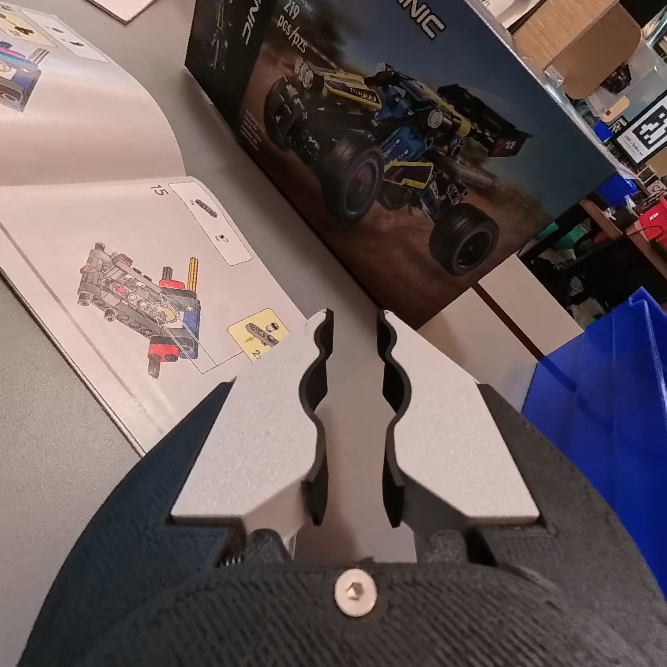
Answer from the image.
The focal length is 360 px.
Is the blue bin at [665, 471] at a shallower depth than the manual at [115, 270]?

Yes

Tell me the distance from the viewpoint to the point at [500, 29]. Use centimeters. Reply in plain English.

Relative to the camera, the point at [500, 29] sits at a depth of 16.8 centimeters.

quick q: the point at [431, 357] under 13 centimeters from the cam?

Yes

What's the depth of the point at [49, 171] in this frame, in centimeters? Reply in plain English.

The distance from the camera to the point at [49, 171] is 15.9 centimeters.

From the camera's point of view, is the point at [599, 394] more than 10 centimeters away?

Yes

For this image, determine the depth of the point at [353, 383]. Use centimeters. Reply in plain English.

The camera sees the point at [353, 383] at a depth of 19.9 centimeters.

